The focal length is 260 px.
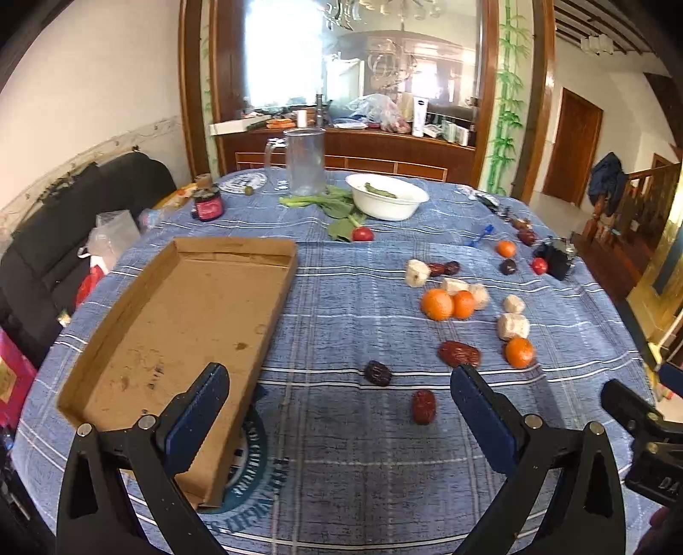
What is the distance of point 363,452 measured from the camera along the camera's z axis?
0.575 ft

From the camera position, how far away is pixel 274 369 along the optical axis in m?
0.23

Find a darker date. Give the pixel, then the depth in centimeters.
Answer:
(378, 372), 22.1 centimeters

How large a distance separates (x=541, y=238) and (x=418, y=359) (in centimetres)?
45.1

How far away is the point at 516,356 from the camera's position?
0.22 meters

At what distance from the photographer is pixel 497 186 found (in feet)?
3.28

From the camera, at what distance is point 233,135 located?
1049 mm

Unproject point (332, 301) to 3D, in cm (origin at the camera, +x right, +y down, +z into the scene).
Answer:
(-0.9, 1.6, 30.4)

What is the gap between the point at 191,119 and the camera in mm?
1080

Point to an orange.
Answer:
(519, 352)

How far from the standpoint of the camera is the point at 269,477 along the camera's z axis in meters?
0.15

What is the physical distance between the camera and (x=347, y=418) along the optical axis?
0.20 m

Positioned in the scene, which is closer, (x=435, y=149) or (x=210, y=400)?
(x=210, y=400)

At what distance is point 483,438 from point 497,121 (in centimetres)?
122.6

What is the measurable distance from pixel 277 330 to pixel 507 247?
1.271ft

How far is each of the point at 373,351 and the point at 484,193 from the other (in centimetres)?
61.7

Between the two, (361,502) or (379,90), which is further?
(379,90)

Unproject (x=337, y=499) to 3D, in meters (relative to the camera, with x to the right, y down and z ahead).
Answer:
(-0.002, 0.154, 0.145)

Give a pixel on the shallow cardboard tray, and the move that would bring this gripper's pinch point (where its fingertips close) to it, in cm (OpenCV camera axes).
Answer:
(128, 308), offset (-27.0, -0.9, 12.3)

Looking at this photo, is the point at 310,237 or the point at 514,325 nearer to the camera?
the point at 514,325

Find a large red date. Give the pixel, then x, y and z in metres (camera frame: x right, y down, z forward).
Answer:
(459, 354), at (0.114, 0.063, 0.226)
